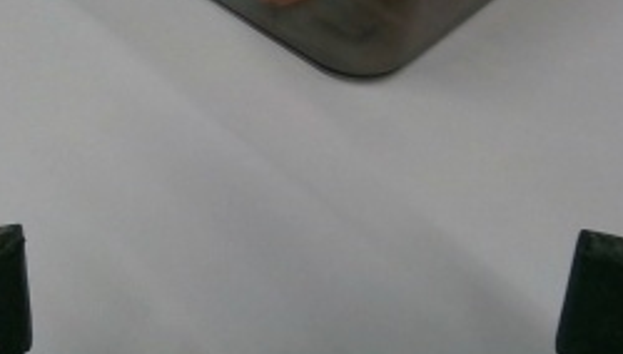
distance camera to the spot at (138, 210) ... 14.9 cm
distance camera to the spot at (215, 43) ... 19.7 cm
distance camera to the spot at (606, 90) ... 20.5 cm
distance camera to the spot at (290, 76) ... 19.1 cm
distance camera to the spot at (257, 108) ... 18.0 cm
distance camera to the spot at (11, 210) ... 14.3 cm
